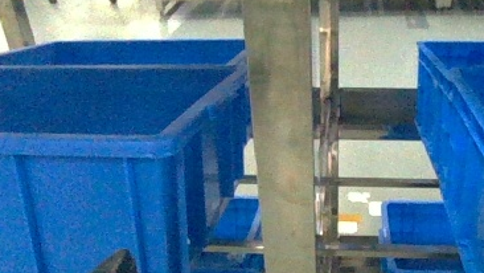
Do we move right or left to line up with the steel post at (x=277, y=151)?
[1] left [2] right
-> 1
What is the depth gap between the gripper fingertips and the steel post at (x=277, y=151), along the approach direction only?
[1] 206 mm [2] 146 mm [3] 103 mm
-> 1
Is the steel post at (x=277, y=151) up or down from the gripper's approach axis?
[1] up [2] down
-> 2
